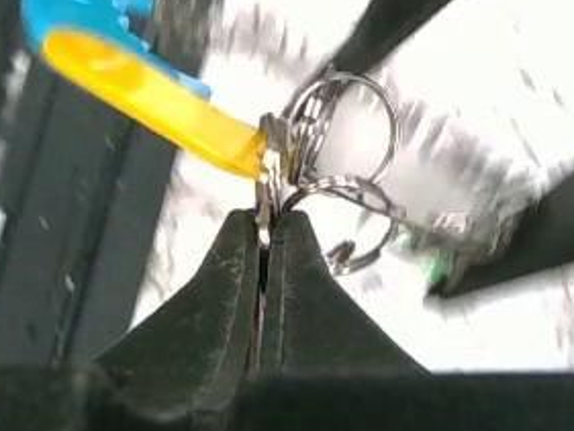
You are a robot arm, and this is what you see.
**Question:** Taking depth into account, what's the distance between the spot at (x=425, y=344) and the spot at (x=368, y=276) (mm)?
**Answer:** approx. 49 mm

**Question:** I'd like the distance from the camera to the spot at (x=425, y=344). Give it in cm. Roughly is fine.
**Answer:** approx. 46 cm

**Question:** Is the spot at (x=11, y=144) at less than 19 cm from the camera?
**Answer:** no

